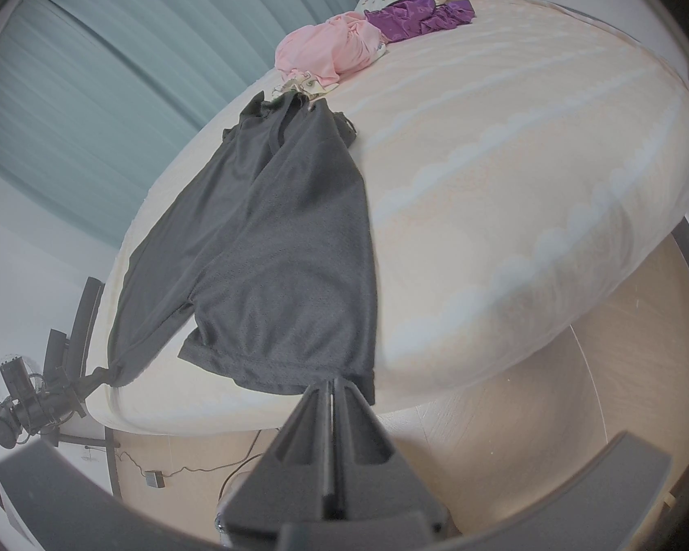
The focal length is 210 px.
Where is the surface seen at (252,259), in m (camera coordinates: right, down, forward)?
(-0.067, -0.012, 0.144)

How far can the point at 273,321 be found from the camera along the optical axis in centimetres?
12.1

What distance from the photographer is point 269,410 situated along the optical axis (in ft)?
0.41

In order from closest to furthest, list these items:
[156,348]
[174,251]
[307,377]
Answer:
[307,377] → [156,348] → [174,251]

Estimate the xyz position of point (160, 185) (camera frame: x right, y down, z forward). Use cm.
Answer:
(-89.9, -44.6, 75.7)

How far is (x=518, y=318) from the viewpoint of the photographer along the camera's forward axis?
0.09 meters

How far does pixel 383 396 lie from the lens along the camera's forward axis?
0.359ft

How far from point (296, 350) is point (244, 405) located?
74 millimetres

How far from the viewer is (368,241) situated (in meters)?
0.12

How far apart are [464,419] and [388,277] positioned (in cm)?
42.9

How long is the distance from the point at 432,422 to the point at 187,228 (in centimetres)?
57.0

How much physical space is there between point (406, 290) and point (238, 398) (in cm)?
13.9

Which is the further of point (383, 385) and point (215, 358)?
point (215, 358)

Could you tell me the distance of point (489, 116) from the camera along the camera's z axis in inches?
4.73

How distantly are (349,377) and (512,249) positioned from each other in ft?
0.34

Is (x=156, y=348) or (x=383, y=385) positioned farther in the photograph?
(x=156, y=348)

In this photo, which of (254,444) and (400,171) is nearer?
(400,171)

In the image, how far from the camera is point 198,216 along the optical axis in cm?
26.5

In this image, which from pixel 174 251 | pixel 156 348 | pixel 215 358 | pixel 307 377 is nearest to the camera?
pixel 307 377

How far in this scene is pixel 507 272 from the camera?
89 millimetres

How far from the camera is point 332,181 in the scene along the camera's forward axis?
0.471 feet

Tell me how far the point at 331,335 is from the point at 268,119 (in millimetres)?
397

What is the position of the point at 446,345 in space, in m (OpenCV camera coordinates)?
(0.050, 0.034, 0.096)
